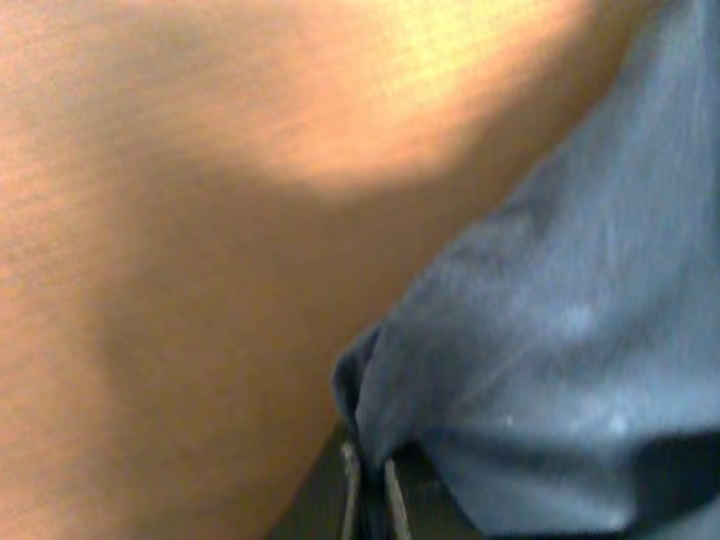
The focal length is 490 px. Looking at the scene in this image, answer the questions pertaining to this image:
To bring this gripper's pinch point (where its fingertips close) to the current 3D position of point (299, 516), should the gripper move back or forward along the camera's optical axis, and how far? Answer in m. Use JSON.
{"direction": "back", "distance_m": 0.037}

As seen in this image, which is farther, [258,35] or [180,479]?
[258,35]

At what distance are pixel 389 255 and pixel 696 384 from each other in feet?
0.325

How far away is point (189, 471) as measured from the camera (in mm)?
133

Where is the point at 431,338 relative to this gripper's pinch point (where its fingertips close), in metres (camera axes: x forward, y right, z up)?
(0.034, 0.017, 0.016)

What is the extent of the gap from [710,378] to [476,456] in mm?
76

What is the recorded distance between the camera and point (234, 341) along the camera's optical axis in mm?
141

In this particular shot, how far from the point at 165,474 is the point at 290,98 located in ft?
0.387

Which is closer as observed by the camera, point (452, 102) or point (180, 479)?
point (180, 479)

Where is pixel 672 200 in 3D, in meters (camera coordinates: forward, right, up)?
(0.149, 0.098, 0.022)

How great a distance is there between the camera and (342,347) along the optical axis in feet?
0.464

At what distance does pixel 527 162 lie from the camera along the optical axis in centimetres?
15.6

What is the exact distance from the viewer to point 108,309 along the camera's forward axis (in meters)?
0.142

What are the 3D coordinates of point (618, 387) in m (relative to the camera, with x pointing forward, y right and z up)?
(0.137, 0.074, -0.034)

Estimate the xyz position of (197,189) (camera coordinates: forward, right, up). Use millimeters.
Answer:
(151, -50, 25)

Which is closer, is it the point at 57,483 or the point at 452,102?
the point at 57,483

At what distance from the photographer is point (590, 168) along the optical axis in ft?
0.476

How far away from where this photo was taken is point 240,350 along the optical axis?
0.461ft

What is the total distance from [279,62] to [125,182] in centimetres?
6.3

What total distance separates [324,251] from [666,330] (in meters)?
0.105

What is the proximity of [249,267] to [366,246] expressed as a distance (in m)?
0.035

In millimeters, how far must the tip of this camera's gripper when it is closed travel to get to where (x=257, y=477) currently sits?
53

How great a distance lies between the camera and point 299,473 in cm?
13.4

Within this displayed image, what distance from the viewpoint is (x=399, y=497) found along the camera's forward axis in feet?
0.206

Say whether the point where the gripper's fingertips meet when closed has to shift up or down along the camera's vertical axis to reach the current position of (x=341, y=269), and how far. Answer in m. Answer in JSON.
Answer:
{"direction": "up", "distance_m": 0.034}
